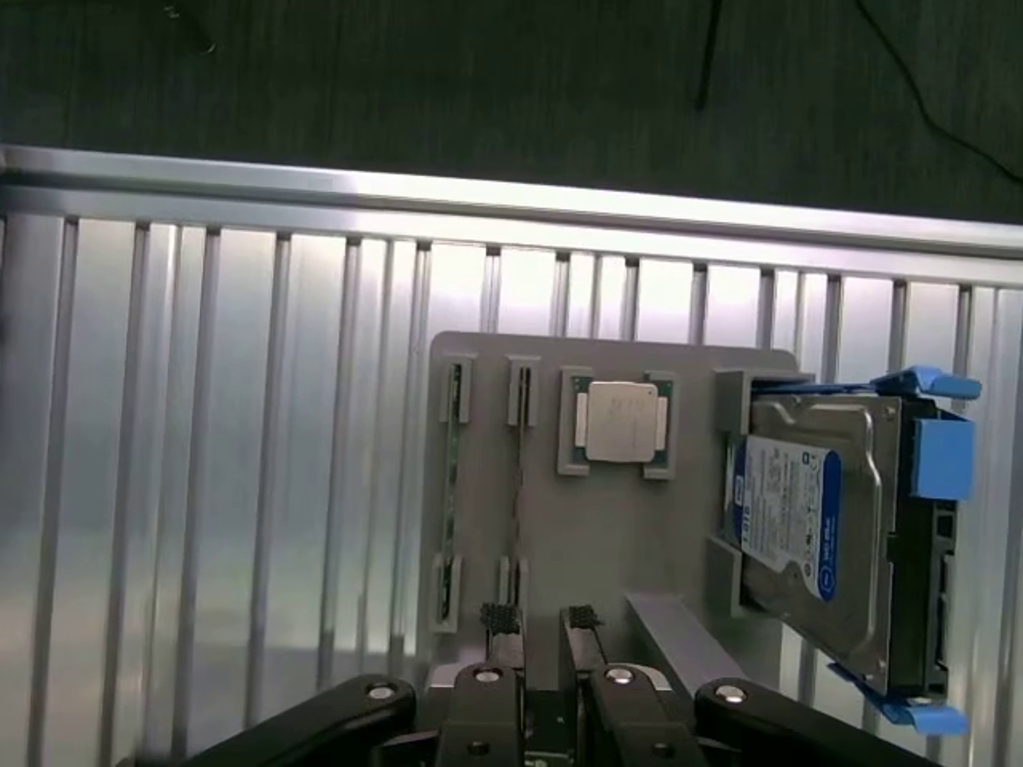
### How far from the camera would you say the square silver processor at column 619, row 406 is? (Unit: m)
It's about 0.339 m away.

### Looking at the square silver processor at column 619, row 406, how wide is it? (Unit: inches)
1.5 in

